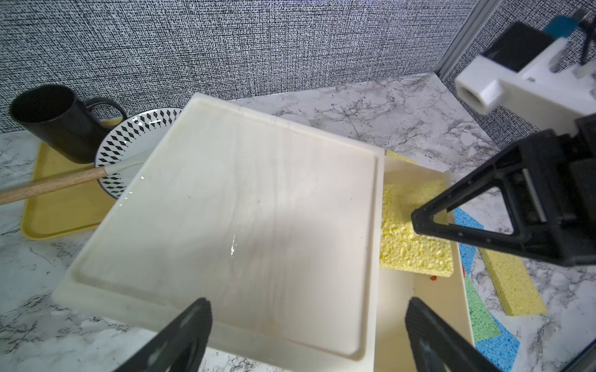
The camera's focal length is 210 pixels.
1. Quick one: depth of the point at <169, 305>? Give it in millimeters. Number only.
125
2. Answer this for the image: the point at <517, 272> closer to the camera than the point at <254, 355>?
no
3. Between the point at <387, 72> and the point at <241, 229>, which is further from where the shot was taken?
point at <387, 72>
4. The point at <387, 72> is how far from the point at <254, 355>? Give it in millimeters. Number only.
720
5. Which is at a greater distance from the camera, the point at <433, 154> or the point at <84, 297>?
point at <433, 154>
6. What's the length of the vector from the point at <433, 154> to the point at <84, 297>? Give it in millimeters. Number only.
616
